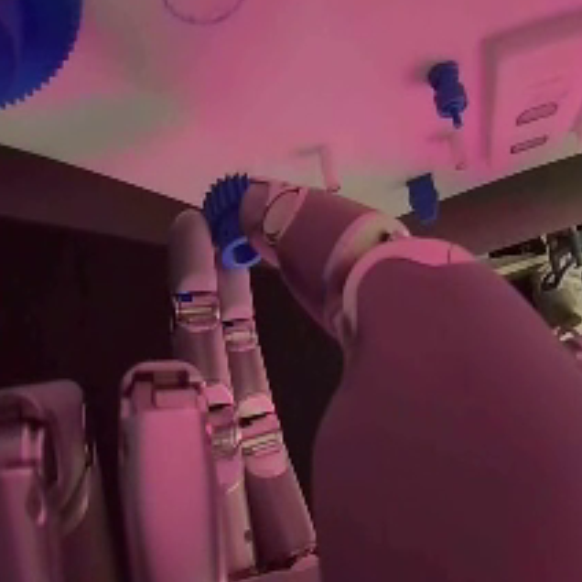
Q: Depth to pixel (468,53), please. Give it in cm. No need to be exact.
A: 13
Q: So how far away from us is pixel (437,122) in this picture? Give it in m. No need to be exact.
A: 0.18
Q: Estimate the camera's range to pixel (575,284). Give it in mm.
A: 1264
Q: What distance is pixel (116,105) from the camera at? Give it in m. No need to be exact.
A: 0.12
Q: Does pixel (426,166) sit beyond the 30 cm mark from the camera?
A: No.
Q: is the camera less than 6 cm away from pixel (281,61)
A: No.
